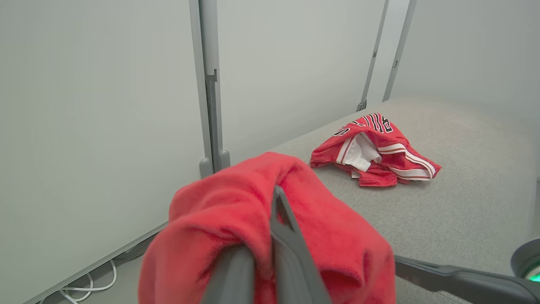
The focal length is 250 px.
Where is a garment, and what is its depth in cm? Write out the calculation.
Location: (367, 148)
Opposite edges: (333, 135), (435, 176)
Size in pixels = sqrt((435 - 333)^2 + (176 - 135)^2) = 110 px
True size: about 19.8 cm
Distance = focal length * true size / size in pixels = 250 * 19.8 / 110 = 45.0 cm
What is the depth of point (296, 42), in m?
0.87
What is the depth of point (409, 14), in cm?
117.5
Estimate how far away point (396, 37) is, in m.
1.25
